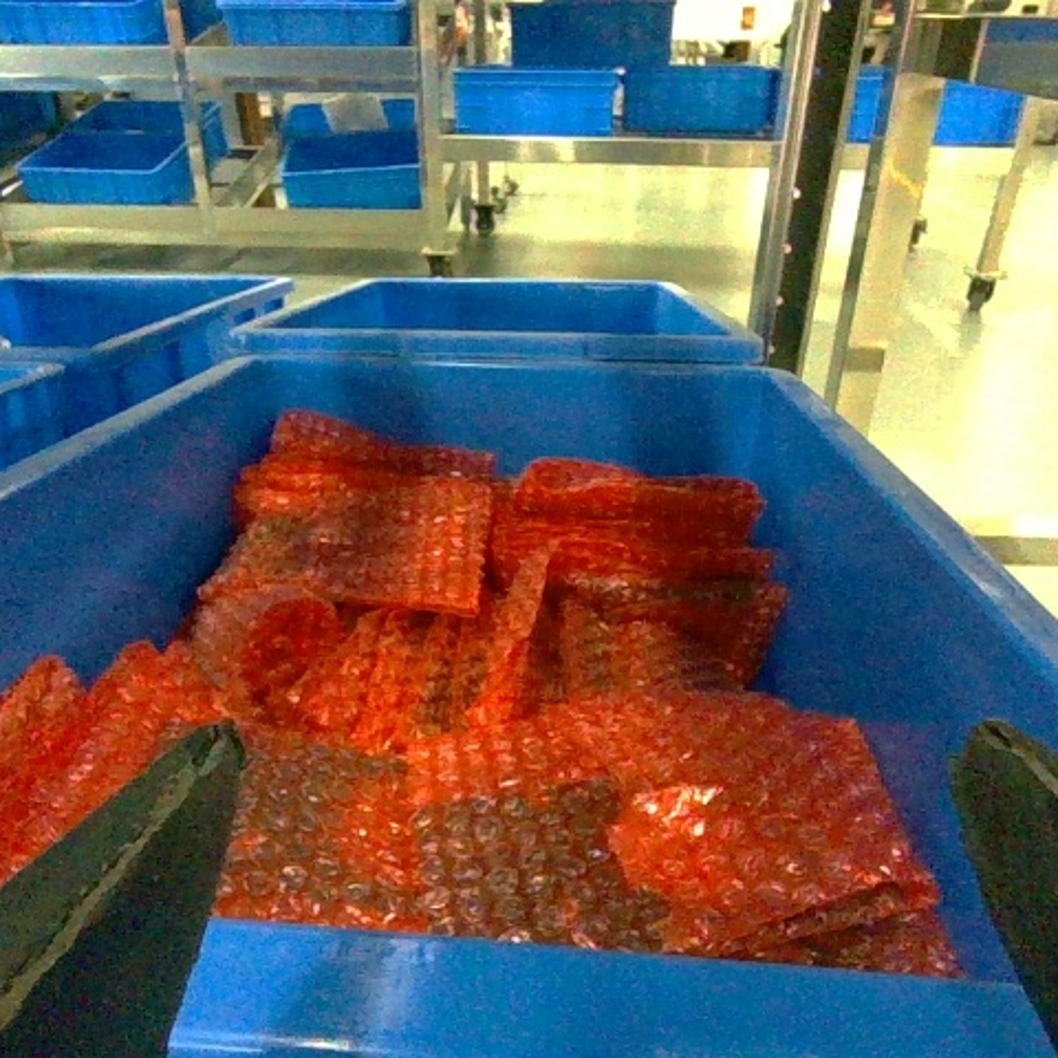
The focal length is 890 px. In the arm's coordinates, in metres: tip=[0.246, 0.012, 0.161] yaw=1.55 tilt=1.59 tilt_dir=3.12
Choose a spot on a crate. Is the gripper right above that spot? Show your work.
Crate: pixel (893, 554)
Where the gripper would land: (568, 1013)
Error right in the image ~ 0.125 m
Error up in the image ~ 0.193 m
Image right, in the arm's axes = (cos(yaw), sin(yaw)) = (cos(1.55), sin(1.55)) = (0.021, 1.000)
Image up, in the arm's axes = (-sin(yaw), cos(yaw)) = (-1.000, 0.021)
Move = error right * image right + error up * image up = 0.125 * (0.021, 1.000) + 0.193 * (-1.000, 0.021) = (-0.190, 0.129) m
Target = tip + move = (0.246, 0.012) + (-0.190, 0.129) = (0.056, 0.141) m
Distance to move = sqrt((-0.190)**2 + 0.129**2) = 0.230 m
Lined up (within 0.02 m)? 0.230 >= 0.02, so no
